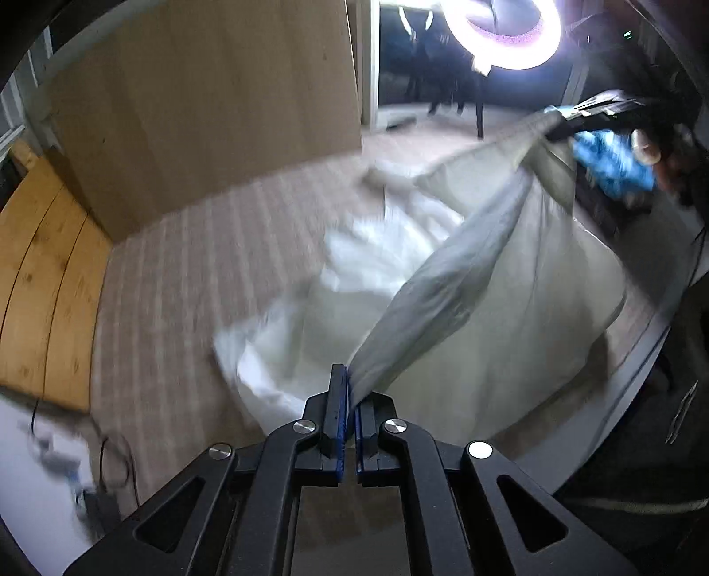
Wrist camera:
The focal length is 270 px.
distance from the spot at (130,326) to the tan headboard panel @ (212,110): 36.5 cm.
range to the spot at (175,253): 36.8 cm.
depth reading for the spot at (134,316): 31.4 cm.
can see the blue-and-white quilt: NO.
